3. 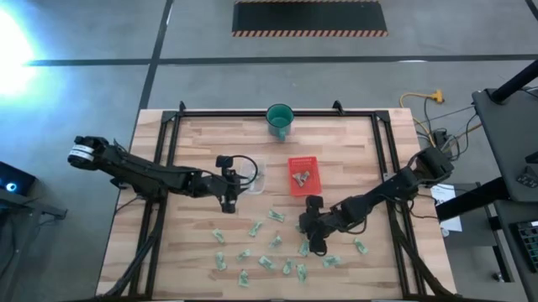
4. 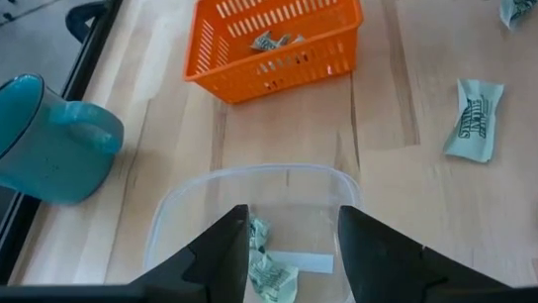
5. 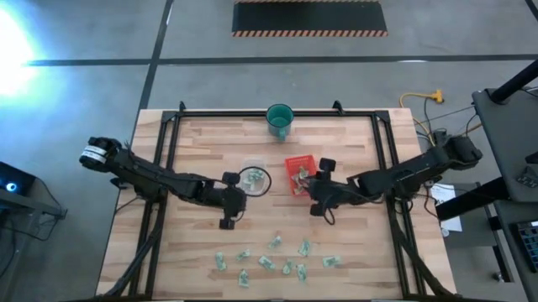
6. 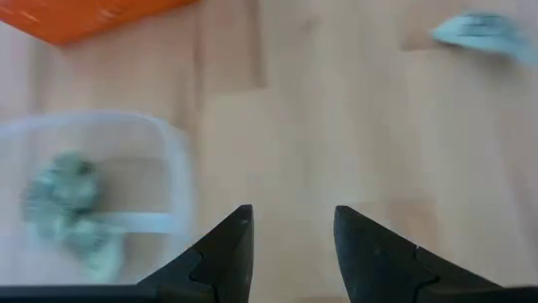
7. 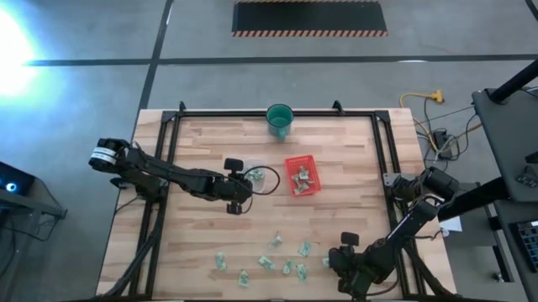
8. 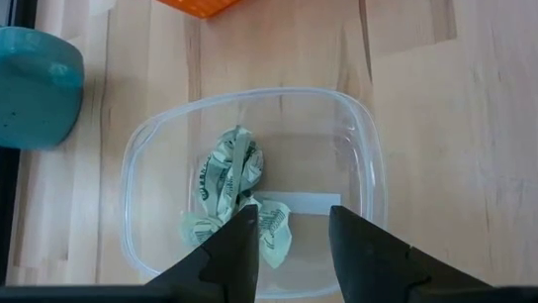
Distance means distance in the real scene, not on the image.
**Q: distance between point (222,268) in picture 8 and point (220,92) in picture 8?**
around 7.1 in

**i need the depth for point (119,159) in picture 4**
around 13.7 in

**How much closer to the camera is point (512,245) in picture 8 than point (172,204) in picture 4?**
5.8 in

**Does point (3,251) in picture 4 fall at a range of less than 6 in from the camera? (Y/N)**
N

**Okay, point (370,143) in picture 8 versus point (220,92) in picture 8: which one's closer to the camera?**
point (370,143) in picture 8

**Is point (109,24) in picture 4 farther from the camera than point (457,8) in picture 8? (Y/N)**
Y

